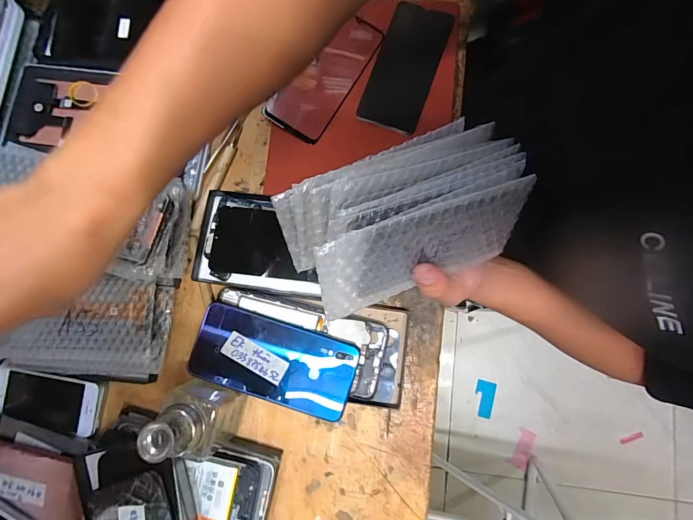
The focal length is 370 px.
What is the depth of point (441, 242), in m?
0.276
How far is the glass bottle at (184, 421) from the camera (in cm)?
32.6
